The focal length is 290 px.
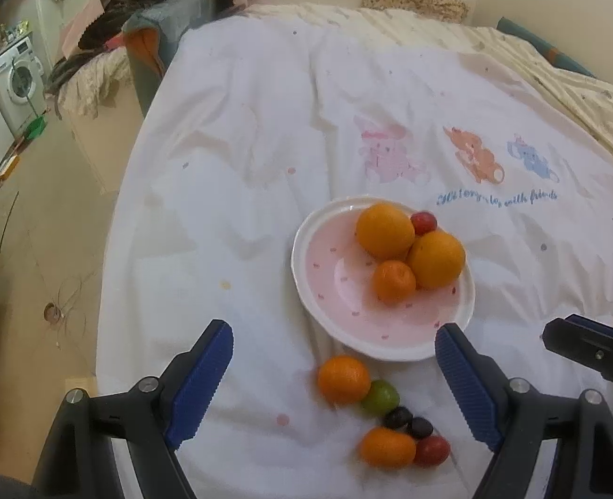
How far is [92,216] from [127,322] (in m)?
0.984

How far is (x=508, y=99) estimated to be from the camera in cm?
56.8

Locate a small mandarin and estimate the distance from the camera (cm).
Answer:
(394, 281), 26.3 cm

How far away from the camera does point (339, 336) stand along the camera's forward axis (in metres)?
0.230

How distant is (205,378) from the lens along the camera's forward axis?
0.287 ft

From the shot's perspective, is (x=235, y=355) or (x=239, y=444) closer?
(x=239, y=444)

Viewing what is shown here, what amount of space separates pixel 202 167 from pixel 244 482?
0.339m

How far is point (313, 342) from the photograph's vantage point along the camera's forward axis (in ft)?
0.815

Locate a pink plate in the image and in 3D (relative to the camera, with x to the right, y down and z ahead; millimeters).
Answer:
[332,275], at (26, 26, 295)

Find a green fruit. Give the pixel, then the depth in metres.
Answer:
(381, 396), 0.212 metres

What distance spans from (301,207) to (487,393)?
0.285 meters

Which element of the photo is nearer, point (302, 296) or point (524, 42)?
point (302, 296)

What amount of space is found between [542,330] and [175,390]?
0.379m

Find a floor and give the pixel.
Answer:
(49, 237)

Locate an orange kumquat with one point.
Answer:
(387,447)

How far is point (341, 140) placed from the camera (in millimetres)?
403

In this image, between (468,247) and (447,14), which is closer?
(468,247)

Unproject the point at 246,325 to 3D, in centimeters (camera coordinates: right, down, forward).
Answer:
(-5.2, 6.4, 24.1)

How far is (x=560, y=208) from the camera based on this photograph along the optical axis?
34.8 centimetres

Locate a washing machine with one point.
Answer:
[18,77]

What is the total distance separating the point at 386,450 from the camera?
173 mm

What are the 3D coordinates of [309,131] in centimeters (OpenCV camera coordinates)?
(0.2, -17.3, 40.6)

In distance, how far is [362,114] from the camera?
1.494 feet
